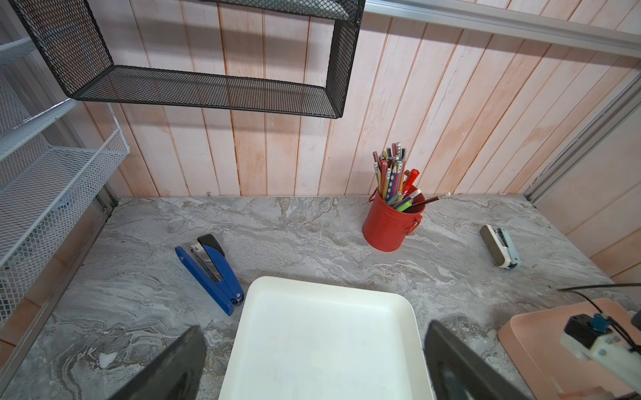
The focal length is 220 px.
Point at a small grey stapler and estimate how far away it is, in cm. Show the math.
Position in the image: (497, 239)
Opposite edges: (489, 251), (511, 240)
Span in the image = √((511 - 489)² + (251 - 240)²) = 25 px
True span ≈ 5.5 cm
Distance from the camera = focal length · true span / span in the image = 220 · 5.5 / 25 = 48.4 cm
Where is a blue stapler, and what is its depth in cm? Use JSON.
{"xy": [208, 265], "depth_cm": 38.7}
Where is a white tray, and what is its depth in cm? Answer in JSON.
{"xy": [326, 342], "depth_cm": 34.4}
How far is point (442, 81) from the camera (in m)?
0.46
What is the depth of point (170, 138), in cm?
45.2
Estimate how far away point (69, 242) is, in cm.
40.4
